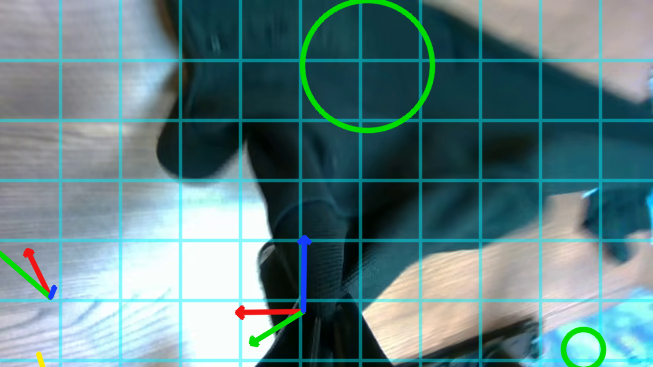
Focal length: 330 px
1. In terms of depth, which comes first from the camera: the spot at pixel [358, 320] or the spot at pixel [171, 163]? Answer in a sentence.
For the spot at pixel [358, 320] versus the spot at pixel [171, 163], closer to the camera is the spot at pixel [358, 320].
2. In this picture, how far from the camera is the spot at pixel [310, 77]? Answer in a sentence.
From the lens, the spot at pixel [310, 77] is about 320 millimeters away.
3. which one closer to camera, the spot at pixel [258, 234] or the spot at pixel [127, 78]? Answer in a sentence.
The nearer to the camera, of the spot at pixel [258, 234] and the spot at pixel [127, 78], is the spot at pixel [127, 78].
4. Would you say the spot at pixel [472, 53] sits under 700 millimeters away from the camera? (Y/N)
Y
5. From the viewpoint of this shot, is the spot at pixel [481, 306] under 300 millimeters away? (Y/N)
N
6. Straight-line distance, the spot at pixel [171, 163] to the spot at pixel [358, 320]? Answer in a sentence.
The spot at pixel [171, 163] and the spot at pixel [358, 320] sit about 268 millimeters from each other.
